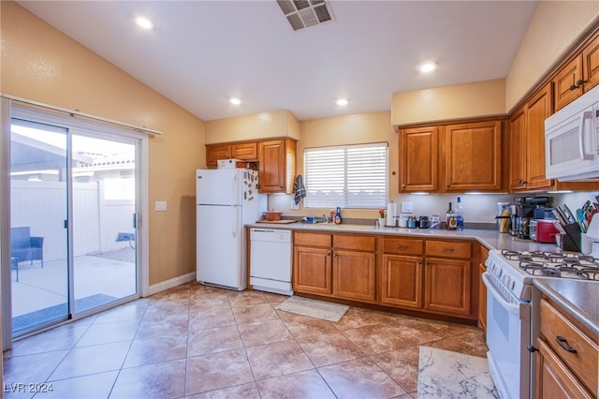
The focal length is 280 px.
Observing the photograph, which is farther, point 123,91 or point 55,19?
point 123,91

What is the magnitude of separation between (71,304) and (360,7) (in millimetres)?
3944

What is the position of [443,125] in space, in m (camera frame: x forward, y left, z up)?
(3.10, -1.60, 0.83)

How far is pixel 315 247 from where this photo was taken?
135 inches

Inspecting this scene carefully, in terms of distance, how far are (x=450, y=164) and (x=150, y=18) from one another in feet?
10.9

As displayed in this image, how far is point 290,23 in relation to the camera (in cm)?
244

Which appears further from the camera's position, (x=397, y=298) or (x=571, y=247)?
(x=397, y=298)

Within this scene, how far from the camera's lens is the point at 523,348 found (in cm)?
133

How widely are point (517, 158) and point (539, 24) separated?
1127 millimetres

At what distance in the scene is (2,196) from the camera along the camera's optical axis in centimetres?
233

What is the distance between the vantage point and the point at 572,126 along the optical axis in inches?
55.6

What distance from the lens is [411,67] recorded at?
282 centimetres

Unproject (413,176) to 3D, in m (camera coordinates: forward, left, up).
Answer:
(3.24, -1.32, 0.27)

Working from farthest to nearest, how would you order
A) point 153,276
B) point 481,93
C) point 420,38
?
point 153,276
point 481,93
point 420,38

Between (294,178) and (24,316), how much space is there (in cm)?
327

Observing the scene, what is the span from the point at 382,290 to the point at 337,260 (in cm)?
59

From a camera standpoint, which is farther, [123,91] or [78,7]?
[123,91]

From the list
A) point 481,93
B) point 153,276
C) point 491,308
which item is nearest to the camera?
point 491,308

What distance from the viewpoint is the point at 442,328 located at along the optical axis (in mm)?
2758

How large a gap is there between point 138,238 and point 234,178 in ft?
4.71

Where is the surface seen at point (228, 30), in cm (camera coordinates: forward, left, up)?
(258, 65, 157)

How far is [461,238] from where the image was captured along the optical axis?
2.73m

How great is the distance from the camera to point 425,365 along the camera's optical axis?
83.8 inches
